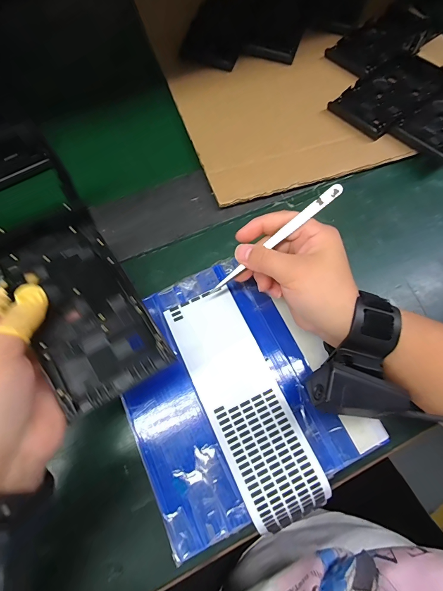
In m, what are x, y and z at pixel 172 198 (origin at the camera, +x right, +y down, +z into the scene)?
(-0.057, -0.112, 0.355)

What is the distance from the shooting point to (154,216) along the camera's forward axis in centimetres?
34.5

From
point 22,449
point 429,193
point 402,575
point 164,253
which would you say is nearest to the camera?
point 22,449

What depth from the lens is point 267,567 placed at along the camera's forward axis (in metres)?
0.316

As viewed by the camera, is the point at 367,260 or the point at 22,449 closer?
the point at 22,449

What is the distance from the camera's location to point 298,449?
0.252 metres

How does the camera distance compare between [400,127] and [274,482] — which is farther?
[400,127]

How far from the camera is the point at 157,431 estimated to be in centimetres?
25.9

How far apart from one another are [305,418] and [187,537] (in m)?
0.130

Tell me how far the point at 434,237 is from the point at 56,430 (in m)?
0.407

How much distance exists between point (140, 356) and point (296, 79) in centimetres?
43.7

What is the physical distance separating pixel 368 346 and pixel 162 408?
176mm

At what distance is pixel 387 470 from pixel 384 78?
54.2 cm

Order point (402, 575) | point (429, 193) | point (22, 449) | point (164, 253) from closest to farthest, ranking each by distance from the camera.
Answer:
point (22, 449), point (402, 575), point (164, 253), point (429, 193)

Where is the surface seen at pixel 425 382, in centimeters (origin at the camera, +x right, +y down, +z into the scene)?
(15.5, 6.6, 23.3)

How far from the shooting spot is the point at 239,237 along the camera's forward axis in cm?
26.0

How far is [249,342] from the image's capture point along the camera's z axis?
0.926 feet

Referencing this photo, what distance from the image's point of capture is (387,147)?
1.248 feet

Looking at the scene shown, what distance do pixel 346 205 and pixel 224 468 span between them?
29.8 cm

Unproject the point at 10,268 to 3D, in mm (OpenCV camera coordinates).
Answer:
(-158, -21, 230)

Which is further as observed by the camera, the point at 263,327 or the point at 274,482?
the point at 263,327

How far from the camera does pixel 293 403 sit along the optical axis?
0.876ft

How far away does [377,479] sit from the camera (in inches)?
15.91
